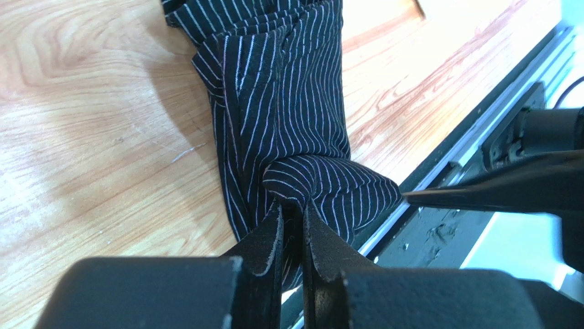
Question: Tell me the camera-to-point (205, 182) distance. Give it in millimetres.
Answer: Somewhere near 153mm.

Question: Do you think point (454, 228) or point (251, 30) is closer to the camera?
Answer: The nearer one is point (251, 30).

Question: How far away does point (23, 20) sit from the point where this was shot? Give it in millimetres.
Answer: Point (23, 20) sits about 105mm away.

